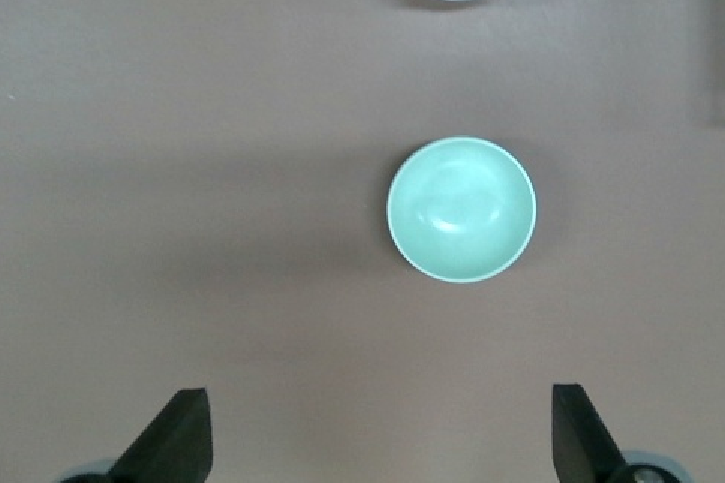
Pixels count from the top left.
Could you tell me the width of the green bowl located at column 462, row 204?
13.6 cm
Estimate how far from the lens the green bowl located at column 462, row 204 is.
56.0 cm
